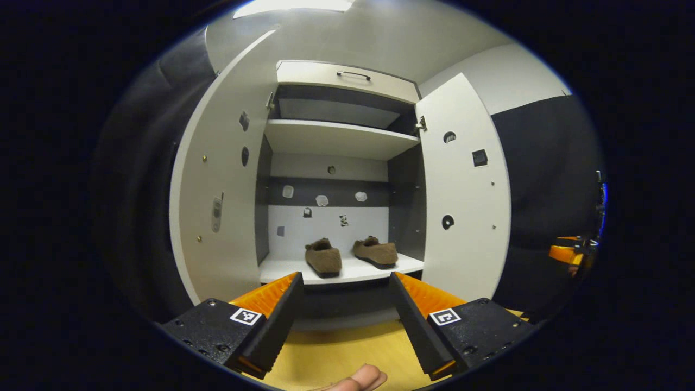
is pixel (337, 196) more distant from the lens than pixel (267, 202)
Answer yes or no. Yes
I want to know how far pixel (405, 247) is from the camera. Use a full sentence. Along the camera's viewing axis, pixel (405, 247) is 0.572m out.
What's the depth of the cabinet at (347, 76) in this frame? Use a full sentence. The image puts the cabinet at (347, 76) at a depth of 0.448m.
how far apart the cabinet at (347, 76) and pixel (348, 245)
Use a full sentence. A string stretched from the cabinet at (347, 76) to pixel (348, 245) would measure 0.717m.
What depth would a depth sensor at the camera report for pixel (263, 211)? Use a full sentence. From the look of it, pixel (263, 211) is 0.528m from the camera.
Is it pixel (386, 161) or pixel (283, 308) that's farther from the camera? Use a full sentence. Depth comparison of pixel (386, 161) and pixel (283, 308): the farther is pixel (386, 161).
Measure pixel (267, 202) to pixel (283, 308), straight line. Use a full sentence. The segment joining pixel (267, 202) and pixel (283, 308) has a length of 0.560m.
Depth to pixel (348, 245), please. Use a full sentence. The distance from the camera to pixel (348, 245) is 0.670m.
